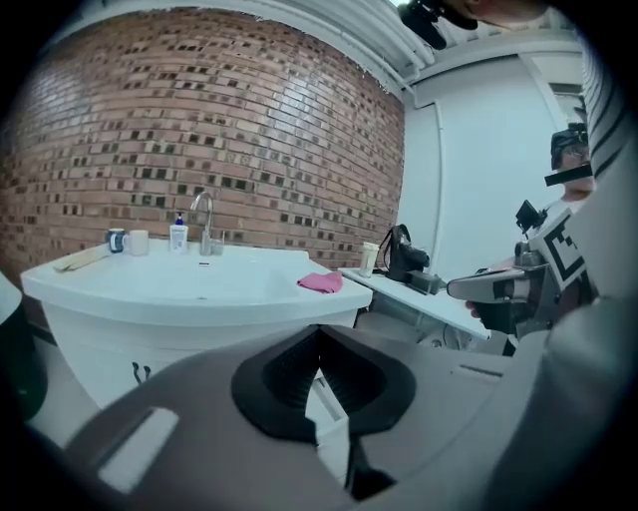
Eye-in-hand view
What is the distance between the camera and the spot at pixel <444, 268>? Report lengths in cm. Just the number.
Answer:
94.3
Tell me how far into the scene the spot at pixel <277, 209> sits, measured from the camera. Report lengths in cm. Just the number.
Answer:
74.5
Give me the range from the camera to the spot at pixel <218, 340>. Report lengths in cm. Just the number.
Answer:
28.5
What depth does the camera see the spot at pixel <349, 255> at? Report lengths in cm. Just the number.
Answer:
108.0
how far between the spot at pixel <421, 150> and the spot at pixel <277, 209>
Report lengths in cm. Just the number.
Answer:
139.6
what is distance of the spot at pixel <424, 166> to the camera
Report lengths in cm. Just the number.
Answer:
106.6
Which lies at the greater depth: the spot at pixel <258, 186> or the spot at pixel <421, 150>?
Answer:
spot at pixel <421, 150>
